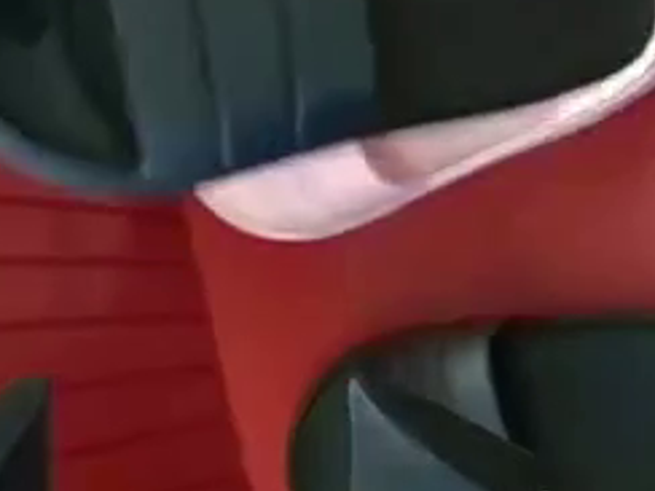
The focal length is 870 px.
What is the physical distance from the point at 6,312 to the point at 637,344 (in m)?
0.273

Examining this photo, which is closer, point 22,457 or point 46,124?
point 22,457

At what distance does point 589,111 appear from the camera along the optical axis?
40.9 cm

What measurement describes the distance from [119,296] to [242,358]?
9.4cm

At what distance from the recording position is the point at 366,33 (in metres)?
0.267

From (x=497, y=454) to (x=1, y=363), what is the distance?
0.326 meters

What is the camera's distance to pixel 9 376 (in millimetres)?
370

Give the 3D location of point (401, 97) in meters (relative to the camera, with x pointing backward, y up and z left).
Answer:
(-0.283, 0.046, -0.021)

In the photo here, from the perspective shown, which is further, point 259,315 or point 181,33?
point 259,315

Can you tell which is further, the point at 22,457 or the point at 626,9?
the point at 626,9

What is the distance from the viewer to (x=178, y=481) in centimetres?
44.3

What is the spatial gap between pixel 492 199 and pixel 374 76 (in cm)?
19.8

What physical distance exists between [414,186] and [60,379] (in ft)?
0.629

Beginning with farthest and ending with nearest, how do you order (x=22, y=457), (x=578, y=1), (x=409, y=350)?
(x=409, y=350), (x=578, y=1), (x=22, y=457)

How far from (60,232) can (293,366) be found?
0.508ft

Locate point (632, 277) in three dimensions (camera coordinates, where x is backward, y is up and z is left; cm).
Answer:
(-42.4, -1.5, -13.1)

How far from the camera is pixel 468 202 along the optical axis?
0.460 m

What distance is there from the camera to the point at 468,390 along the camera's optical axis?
0.403 meters

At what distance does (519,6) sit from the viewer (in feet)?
1.038

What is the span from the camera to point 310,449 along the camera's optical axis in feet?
1.526

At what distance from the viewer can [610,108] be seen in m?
0.417

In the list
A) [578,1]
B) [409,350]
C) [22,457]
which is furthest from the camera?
[409,350]

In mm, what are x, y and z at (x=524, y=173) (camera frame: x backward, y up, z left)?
(-447, 34, -90)
